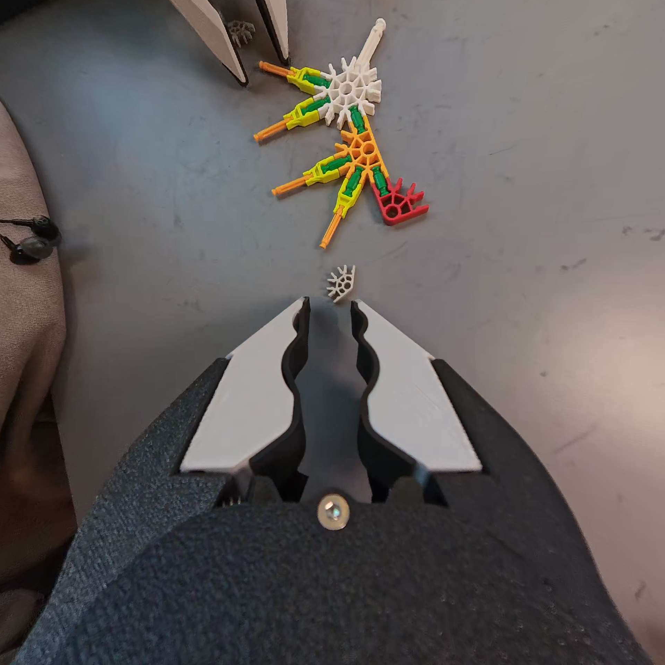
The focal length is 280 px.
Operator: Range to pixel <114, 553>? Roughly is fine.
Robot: Maybe 0.05 metres.
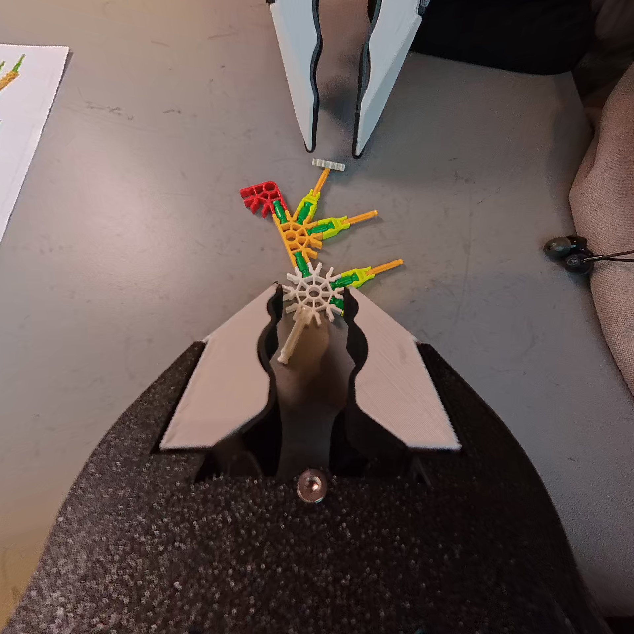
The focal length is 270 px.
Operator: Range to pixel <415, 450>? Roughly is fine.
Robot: Maybe 0.06 metres.
